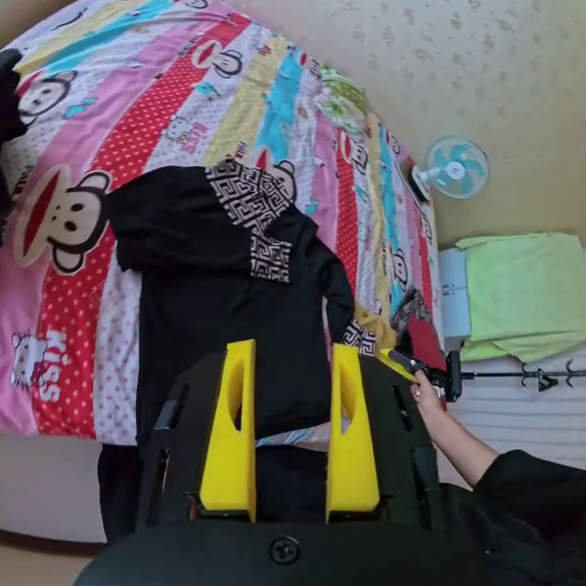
Operator: Tell me the distance from the viewpoint to the black long sleeve seen at <221, 305>. (in cm) Round it. Just the number. Answer "None" if you can't see it.
Robot: 51
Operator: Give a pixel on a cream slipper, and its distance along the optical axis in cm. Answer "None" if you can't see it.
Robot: None
Operator: camera to the spot at pixel <267, 275> distance pls
(in cm) Round it. Just the number.
Robot: 59
Operator: How far from the camera would you say the spot at pixel <70, 325> is? (in cm) Round it. Just the number.
Robot: 32
